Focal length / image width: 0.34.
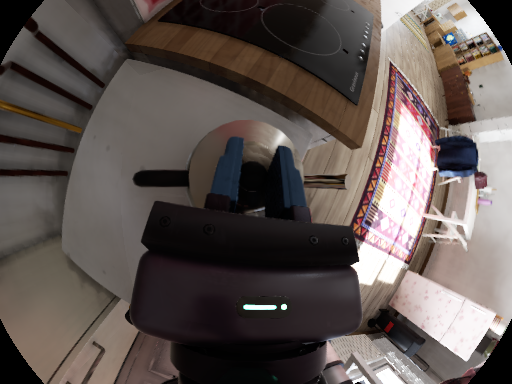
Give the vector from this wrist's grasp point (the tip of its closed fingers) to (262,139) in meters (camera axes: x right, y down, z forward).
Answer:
(0.006, -0.025, 0.025)

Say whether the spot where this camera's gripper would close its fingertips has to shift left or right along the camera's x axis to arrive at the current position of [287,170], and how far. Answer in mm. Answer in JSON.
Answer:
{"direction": "right", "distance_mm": 19}

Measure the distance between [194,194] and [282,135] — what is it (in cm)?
10.4

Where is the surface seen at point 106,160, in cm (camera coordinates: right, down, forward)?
(-33.9, -7.1, 28.2)

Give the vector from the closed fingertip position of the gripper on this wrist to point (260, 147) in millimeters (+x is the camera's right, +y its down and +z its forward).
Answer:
(4, -16, 22)

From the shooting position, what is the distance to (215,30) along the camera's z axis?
242 mm

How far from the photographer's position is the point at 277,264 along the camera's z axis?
0.061 m

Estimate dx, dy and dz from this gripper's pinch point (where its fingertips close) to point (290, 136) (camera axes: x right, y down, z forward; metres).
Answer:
(0.072, -0.091, 0.211)

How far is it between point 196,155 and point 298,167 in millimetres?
101

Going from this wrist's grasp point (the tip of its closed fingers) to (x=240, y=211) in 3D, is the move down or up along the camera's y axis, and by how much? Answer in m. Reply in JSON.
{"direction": "down", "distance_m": 0.041}

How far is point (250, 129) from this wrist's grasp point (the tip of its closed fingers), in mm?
45

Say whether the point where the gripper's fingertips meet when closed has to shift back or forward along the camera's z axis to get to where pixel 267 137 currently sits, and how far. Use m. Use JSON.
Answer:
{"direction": "forward", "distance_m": 0.028}

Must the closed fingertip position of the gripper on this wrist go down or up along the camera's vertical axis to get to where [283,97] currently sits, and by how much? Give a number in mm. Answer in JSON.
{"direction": "up", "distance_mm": 154}

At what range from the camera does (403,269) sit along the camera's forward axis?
158.1cm

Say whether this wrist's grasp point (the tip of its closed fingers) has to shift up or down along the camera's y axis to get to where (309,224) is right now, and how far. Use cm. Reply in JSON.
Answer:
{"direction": "down", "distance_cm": 3.8}

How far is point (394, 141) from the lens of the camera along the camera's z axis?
139.0 cm

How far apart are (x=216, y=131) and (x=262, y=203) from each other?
81 mm

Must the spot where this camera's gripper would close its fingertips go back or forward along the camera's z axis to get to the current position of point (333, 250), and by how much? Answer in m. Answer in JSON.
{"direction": "back", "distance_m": 0.062}

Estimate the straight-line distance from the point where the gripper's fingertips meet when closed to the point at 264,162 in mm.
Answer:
24

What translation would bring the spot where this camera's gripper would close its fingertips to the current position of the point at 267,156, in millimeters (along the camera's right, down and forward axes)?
(11, -8, 23)
